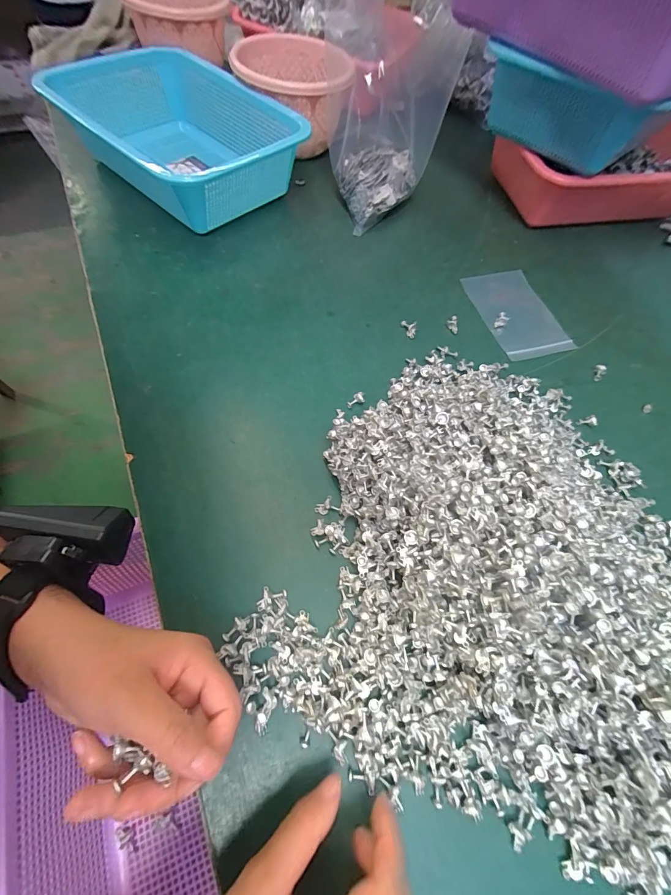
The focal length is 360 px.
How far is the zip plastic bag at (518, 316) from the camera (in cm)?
39.8
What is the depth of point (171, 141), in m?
0.361
